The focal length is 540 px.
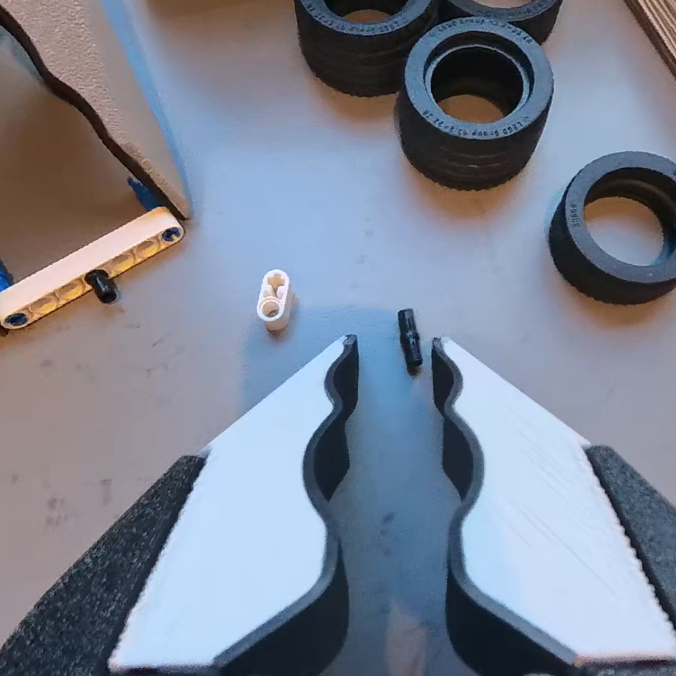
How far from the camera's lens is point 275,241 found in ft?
0.560

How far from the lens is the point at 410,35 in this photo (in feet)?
0.548

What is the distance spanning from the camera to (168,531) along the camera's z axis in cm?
8.0

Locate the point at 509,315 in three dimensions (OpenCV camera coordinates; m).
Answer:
(0.051, -0.005, 0.155)

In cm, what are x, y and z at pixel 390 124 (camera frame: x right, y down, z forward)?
(1.8, -6.6, 18.1)

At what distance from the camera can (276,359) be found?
0.518 feet

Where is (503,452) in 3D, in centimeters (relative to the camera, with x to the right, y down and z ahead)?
(3.0, 2.1, 9.1)

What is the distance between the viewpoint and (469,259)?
162 millimetres

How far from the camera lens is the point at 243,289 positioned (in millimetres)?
166

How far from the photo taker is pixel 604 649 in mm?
57

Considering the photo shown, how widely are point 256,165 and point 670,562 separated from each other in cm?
15.7

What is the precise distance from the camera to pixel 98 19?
150mm

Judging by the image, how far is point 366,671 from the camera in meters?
0.126
